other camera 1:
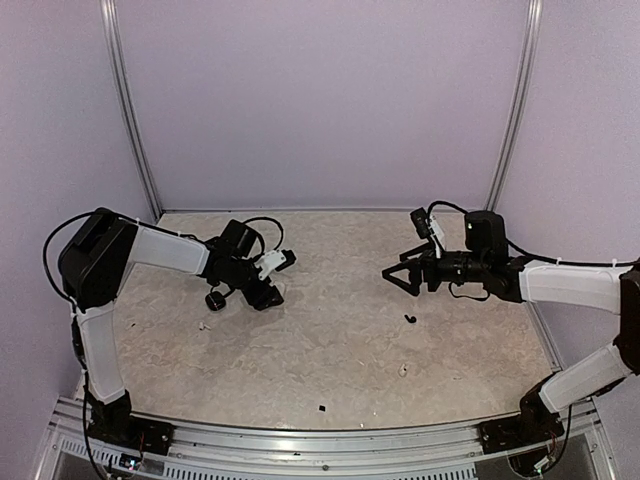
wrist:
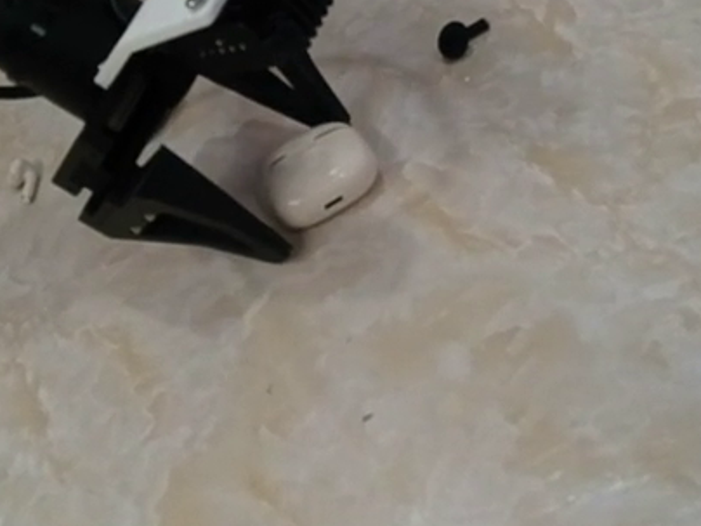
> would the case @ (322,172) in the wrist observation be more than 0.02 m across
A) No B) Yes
B
